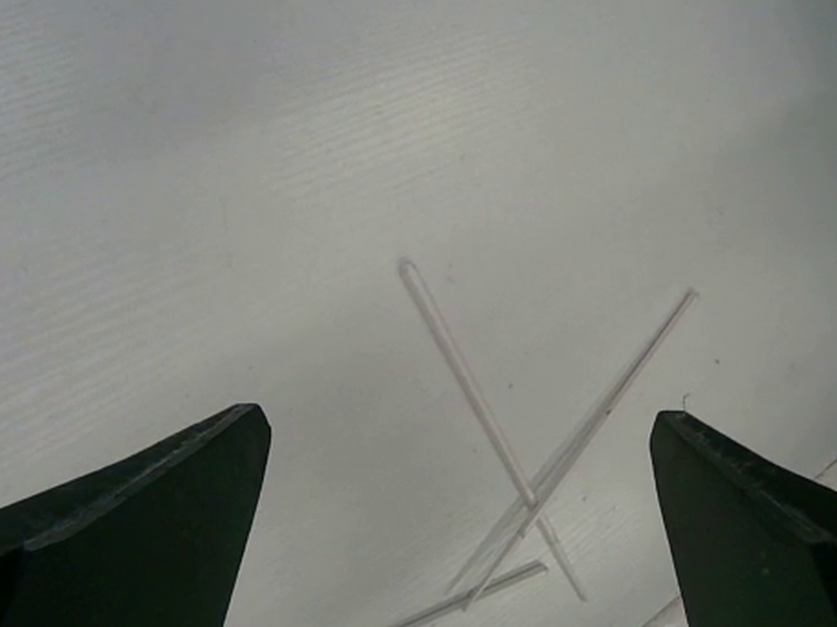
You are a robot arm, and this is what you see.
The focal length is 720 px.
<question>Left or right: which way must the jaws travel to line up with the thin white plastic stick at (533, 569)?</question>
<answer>right</answer>
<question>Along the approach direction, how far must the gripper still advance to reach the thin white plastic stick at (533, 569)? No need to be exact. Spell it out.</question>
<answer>seventy-six millimetres</answer>
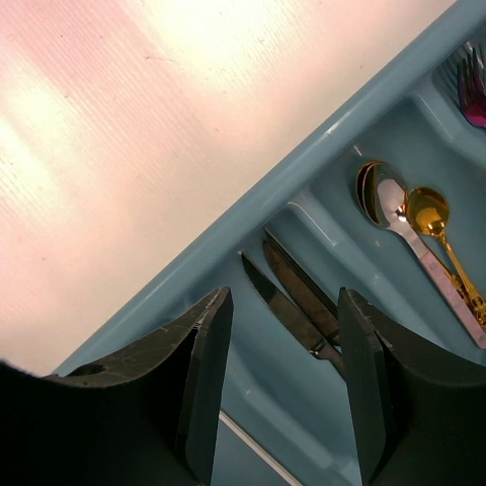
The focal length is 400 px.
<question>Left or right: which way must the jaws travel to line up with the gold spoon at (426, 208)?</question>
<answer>right</answer>
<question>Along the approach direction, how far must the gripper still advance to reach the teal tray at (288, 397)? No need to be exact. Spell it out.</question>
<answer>thirty-seven millimetres</answer>
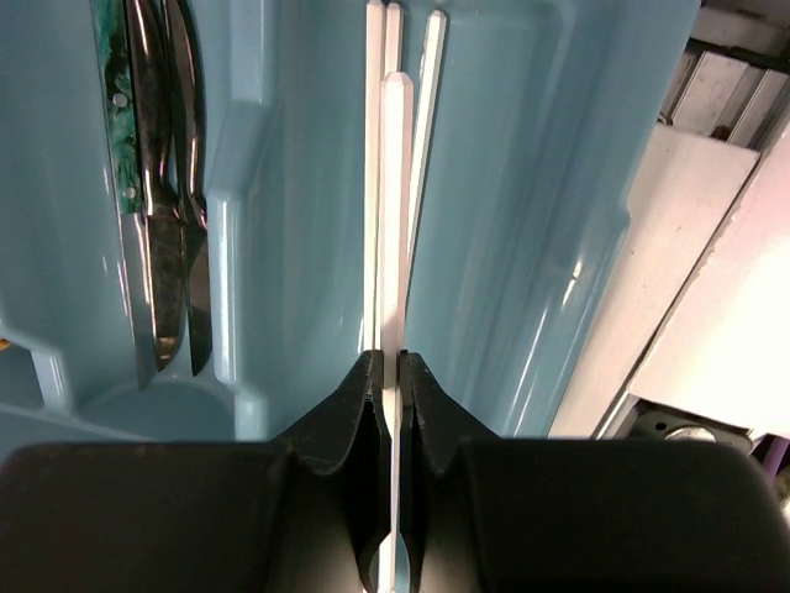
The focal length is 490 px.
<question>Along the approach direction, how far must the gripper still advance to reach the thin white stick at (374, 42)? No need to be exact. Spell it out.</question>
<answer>one hundred thirty-three millimetres</answer>
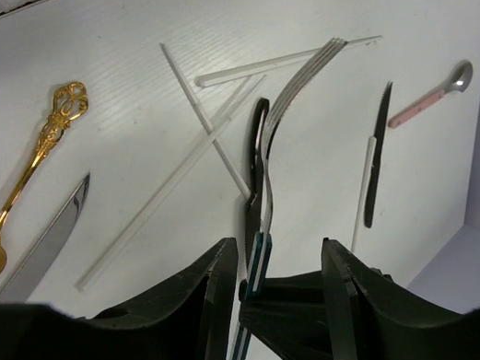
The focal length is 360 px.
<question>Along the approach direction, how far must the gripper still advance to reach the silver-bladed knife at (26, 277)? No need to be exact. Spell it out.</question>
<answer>thirty-nine millimetres</answer>
